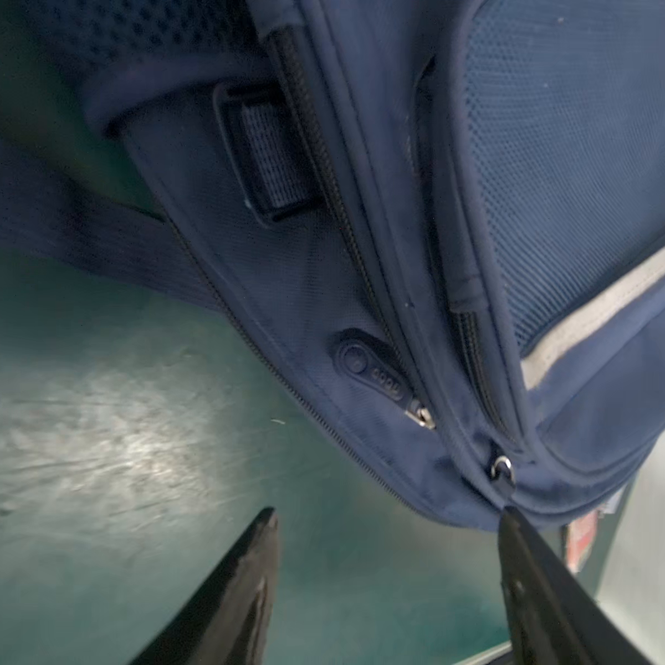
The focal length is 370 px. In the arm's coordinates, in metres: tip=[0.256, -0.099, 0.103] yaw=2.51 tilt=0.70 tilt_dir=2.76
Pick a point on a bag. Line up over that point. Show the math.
Bag: pixel (439, 183)
Where the gripper would land: (245, 391)
Gap right in the picture ≈ 0.025 m
Gap up in the picture ≈ 0.080 m
Picture right, in the arm's axes = (cos(yaw), sin(yaw)) = (cos(2.51), sin(2.51)) = (-0.807, 0.590)
Picture up, in the arm's axes = (-sin(yaw), cos(yaw)) = (-0.590, -0.807)
Move = gap right * picture right + gap up * picture up = 0.025 * (-0.807, 0.590) + 0.080 * (-0.590, -0.807) = (-0.067, -0.050) m
New position = tip + move = (0.256, -0.099) + (-0.067, -0.050) = (0.189, -0.149) m
Distance to move = sqrt((-0.067)^2 + (-0.050)^2) = 0.084 m
Lined up already (within 0.02 m)? 0.084 >= 0.02, so no
